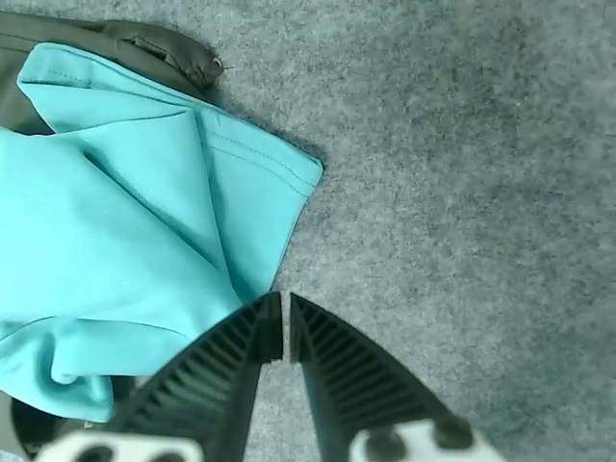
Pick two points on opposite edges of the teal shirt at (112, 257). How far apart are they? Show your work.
Physical size ≈ 13.9 cm
Edges: (46, 411), (183, 94)
Apparent size = √((183 − 46)² + (411 − 94)²) = 345 px
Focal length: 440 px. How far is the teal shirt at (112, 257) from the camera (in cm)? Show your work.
Distance from the camera = focal length × physical size / apparent size = 440 × 13.9 / 345 = 17.7 cm
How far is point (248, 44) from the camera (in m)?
0.185
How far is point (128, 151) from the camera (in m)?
0.172
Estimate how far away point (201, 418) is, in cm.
8.6
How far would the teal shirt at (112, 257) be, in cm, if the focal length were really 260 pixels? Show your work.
Distance from the camera = focal length × physical size / apparent size = 260 × 13.9 / 345 = 10.5 cm
